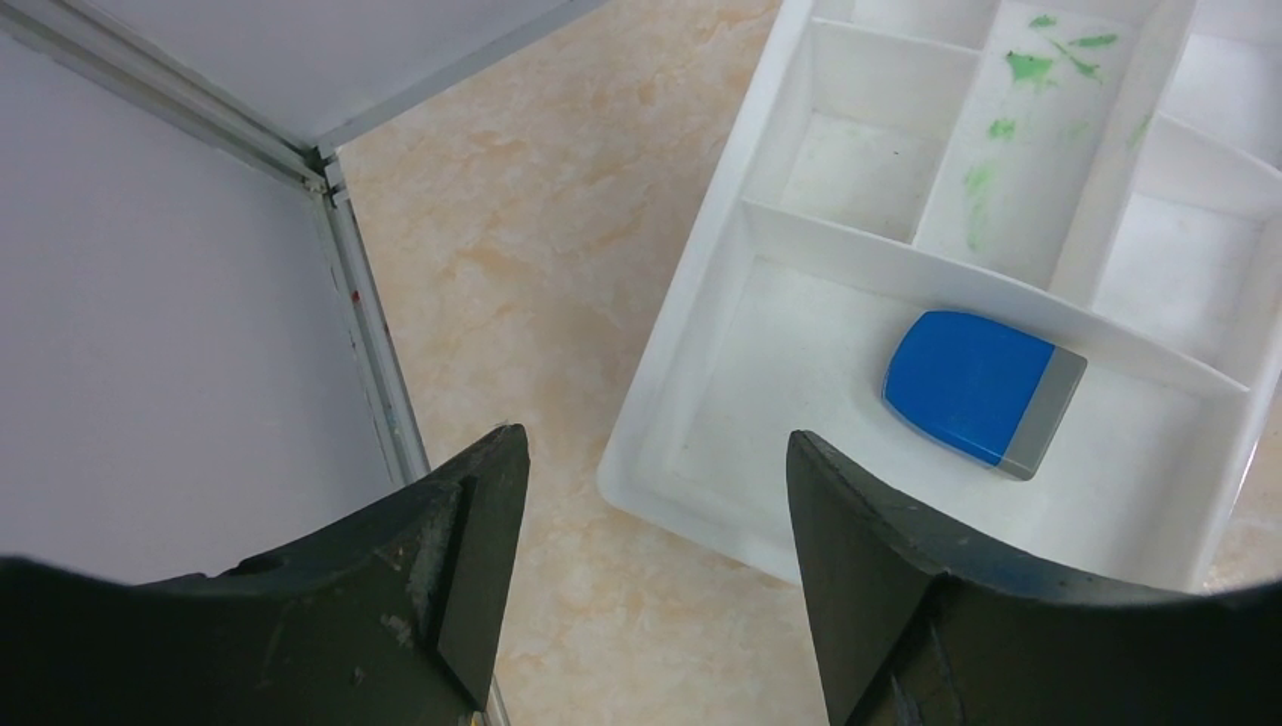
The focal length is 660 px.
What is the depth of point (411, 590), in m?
0.08
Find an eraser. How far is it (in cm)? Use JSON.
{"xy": [981, 381], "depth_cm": 20.5}
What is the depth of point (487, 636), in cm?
11.7
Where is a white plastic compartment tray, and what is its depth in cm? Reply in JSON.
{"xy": [1003, 159], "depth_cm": 23.4}
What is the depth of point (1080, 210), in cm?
21.9
